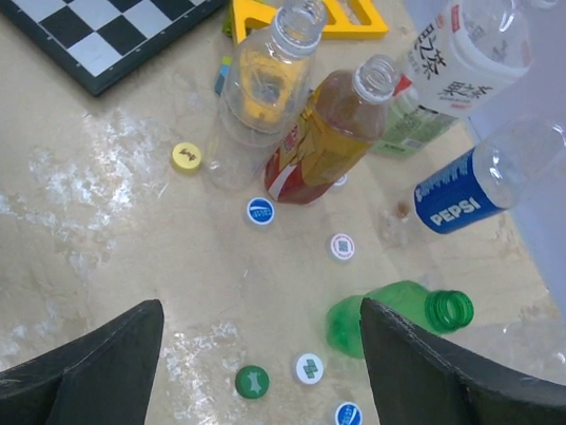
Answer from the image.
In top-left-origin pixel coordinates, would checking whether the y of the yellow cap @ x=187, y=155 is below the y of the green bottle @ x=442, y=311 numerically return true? Yes.
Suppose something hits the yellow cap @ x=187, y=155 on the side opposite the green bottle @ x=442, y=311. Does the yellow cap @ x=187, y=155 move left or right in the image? Right.
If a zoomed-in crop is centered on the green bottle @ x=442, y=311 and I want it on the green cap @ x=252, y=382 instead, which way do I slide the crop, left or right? Left.
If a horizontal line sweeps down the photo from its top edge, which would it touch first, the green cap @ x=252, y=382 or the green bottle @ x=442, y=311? The green bottle.
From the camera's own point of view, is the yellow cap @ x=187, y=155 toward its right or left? Left.
